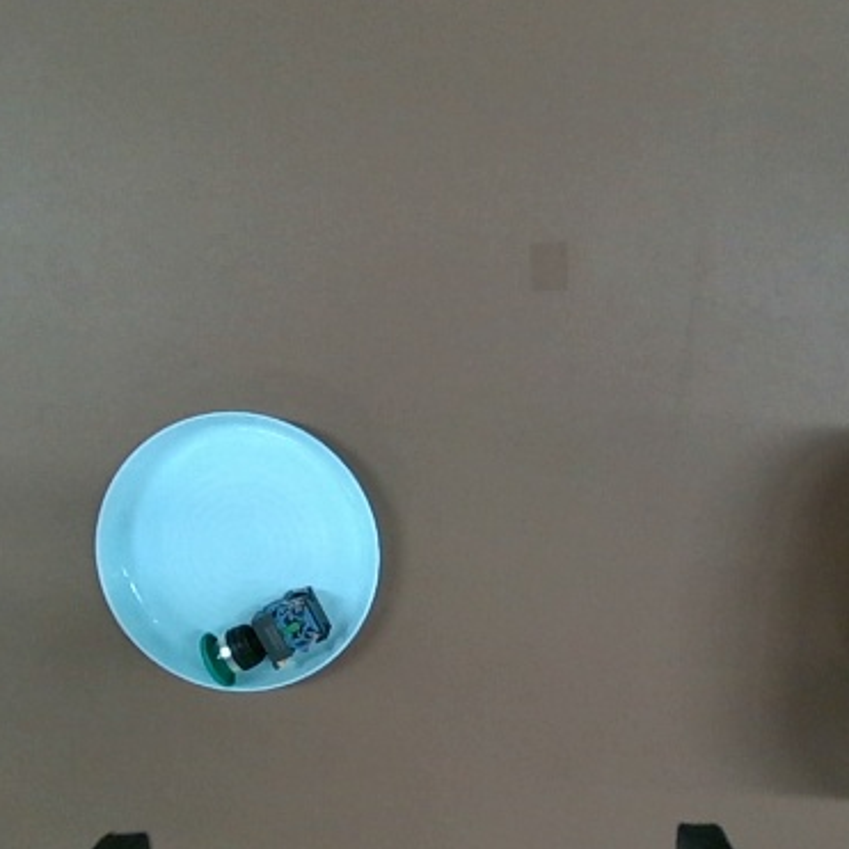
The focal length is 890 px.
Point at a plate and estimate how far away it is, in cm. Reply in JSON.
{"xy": [232, 511], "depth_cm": 58.5}
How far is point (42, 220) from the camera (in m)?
0.559
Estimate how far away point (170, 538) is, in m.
0.589
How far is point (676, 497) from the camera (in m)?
0.581
